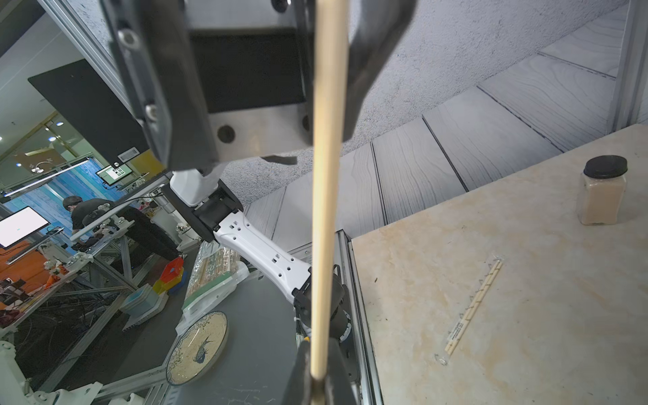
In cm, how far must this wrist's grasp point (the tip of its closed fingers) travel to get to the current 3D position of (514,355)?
37.2

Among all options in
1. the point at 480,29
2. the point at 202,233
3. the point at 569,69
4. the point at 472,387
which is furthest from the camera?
the point at 569,69

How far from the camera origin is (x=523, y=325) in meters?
0.34

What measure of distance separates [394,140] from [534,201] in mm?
314

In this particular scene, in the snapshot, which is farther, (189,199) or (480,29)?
(480,29)

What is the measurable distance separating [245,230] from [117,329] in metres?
2.75

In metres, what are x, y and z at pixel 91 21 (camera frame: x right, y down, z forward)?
(-0.442, -0.352, 0.441)

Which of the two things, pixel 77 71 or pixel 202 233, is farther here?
pixel 77 71

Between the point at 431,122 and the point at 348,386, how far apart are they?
0.60m

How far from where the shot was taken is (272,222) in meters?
0.69

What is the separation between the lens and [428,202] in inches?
25.39

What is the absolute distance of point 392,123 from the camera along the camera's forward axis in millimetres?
543

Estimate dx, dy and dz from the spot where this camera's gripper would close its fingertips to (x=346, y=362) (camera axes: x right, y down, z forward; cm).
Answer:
(4.6, 19.1, 30.4)

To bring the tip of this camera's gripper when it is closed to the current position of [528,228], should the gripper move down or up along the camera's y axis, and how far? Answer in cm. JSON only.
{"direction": "up", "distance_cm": 2.7}

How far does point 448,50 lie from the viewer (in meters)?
0.47

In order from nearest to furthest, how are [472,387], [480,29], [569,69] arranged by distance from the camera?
[472,387]
[480,29]
[569,69]

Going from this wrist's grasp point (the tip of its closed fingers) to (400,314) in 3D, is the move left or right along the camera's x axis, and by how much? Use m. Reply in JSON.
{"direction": "right", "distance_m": 0.151}

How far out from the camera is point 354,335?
0.43 m

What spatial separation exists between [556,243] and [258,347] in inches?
24.05

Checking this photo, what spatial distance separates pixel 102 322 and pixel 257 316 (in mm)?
2678

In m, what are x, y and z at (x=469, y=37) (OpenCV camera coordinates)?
(0.304, -0.337, 0.462)

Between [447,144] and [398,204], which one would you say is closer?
[447,144]

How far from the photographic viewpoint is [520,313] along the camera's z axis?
34.6 centimetres

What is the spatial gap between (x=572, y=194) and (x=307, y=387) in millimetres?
637

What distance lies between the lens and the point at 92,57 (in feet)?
1.51

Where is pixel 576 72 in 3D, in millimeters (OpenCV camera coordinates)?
(553, -289, 490)

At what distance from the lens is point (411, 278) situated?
18.56 inches
